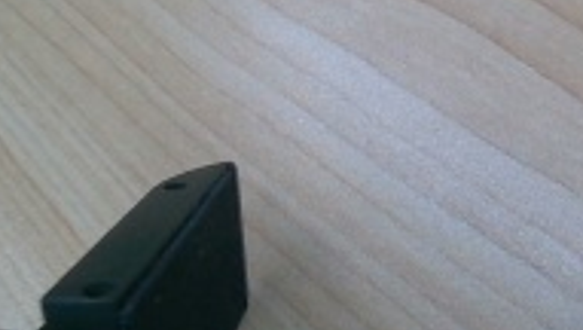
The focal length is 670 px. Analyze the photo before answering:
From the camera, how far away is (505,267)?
0.335 feet

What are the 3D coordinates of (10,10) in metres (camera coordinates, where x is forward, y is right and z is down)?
(0.145, -0.055, -0.031)

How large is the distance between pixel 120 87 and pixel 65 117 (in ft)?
0.036

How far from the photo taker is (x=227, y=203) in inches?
3.48

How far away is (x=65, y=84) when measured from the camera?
13.4 centimetres

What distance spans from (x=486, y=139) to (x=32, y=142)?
0.081 metres

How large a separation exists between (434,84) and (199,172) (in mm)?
51

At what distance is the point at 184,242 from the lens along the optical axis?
7.5cm

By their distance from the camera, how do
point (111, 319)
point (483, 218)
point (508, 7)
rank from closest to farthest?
point (111, 319) < point (483, 218) < point (508, 7)

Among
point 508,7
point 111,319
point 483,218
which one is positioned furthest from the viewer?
point 508,7

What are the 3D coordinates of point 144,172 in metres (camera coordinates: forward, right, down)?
(0.122, -0.025, 0.001)

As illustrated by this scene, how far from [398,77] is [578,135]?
0.035 meters

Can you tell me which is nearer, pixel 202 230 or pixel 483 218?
pixel 202 230

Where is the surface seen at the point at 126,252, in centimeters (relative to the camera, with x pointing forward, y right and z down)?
(7.3, -1.6, 0.9)

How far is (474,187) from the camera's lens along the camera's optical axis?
0.110 metres

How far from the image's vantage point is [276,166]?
0.388ft

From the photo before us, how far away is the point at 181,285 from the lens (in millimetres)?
75

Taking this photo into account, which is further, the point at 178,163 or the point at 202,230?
the point at 178,163

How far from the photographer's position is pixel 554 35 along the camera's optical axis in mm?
123

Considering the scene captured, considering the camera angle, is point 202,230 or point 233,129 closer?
point 202,230

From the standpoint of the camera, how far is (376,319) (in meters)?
0.102

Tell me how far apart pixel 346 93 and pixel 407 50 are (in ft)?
0.049

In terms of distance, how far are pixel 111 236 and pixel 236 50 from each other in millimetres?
65
